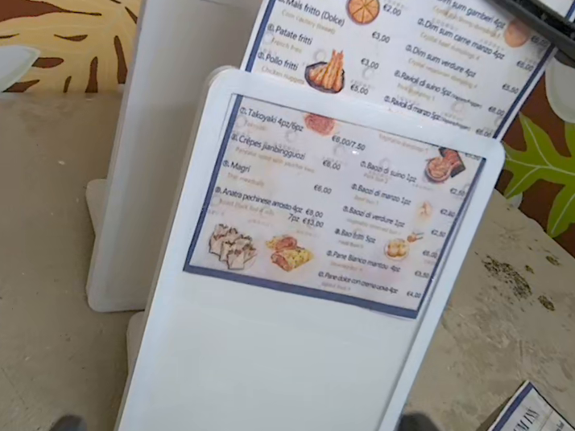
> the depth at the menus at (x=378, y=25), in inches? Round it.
10 inches
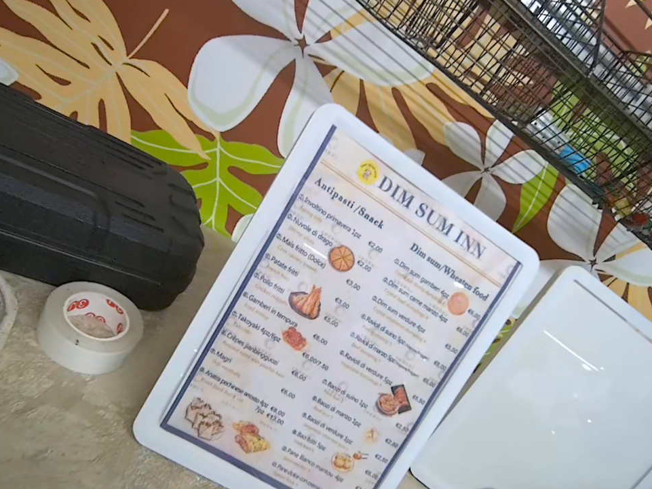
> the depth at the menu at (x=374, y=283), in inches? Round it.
11 inches
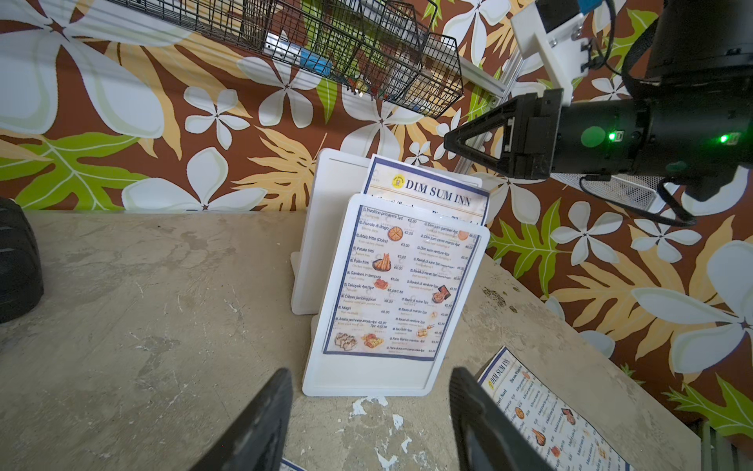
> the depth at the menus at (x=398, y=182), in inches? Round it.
10 inches
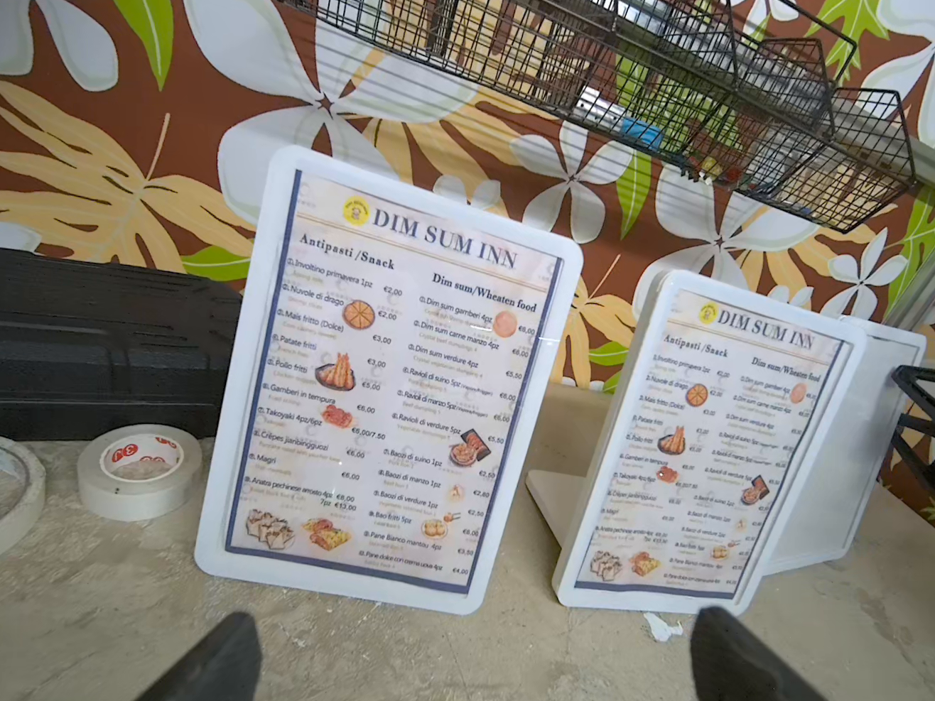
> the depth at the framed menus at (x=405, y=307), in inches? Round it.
10 inches
